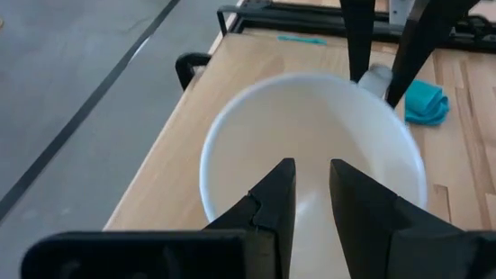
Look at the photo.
how much distance between gripper fingers and the teal cloth at x=426, y=99
14 in
In this image, is the white mug less than 3 in from the tips of the fingers? (yes/no)
Yes
